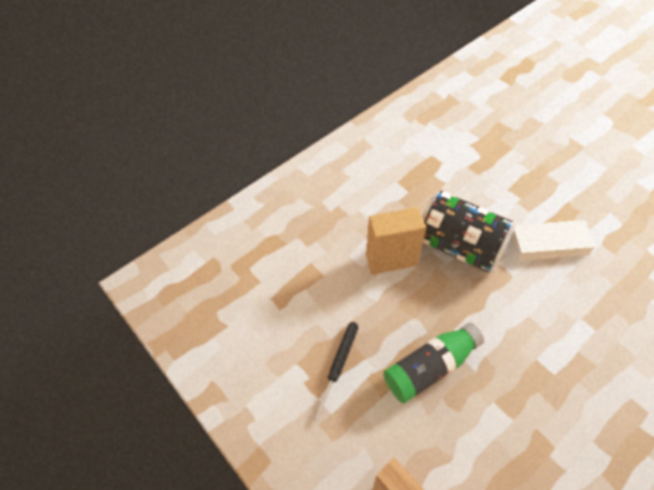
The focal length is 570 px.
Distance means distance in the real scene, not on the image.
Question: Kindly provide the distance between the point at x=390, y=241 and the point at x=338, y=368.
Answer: Roughly 16cm.

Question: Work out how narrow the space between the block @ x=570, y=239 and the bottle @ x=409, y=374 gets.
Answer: Roughly 13cm.

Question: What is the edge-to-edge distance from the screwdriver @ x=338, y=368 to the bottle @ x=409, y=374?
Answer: Roughly 5cm.

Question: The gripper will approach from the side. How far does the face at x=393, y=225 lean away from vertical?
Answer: Roughly 88°.

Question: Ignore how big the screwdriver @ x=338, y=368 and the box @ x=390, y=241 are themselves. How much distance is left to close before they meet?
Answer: Roughly 8cm.

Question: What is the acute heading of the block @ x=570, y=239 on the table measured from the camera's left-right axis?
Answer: Roughly 5°.

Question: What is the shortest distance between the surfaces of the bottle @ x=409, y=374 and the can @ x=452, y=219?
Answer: Roughly 8cm.

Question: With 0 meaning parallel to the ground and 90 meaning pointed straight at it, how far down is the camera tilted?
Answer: Roughly 58°.

